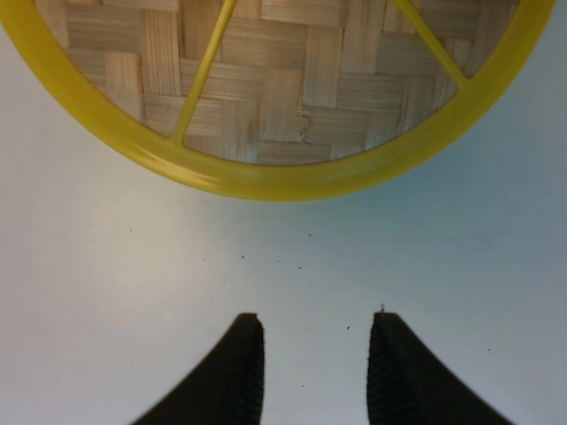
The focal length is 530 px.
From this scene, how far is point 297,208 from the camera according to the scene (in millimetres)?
227

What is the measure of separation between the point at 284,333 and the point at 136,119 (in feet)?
0.362

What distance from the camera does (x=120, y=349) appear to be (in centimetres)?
23.5

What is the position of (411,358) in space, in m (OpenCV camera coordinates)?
(0.022, 0.026, 0.092)

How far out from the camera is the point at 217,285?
232 millimetres

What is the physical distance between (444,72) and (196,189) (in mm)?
109

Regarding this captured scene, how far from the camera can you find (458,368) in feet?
0.801

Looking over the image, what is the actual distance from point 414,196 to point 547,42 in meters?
0.084

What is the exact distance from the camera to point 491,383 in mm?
247

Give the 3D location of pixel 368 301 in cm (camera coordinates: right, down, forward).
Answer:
(3.8, 4.0, 23.6)

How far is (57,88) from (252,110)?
7.2cm

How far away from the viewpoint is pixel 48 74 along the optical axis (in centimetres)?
20.2

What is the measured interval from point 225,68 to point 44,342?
14.0cm

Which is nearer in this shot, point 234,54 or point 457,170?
point 234,54

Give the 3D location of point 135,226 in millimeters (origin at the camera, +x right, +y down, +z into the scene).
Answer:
(-62, 6, 226)

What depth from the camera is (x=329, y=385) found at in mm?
243

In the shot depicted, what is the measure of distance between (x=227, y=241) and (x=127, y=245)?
1.64 inches

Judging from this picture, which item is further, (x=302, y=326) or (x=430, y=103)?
(x=302, y=326)

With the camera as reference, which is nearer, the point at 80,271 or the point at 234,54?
the point at 234,54

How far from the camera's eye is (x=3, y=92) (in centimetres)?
21.4

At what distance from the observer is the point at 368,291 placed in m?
0.235
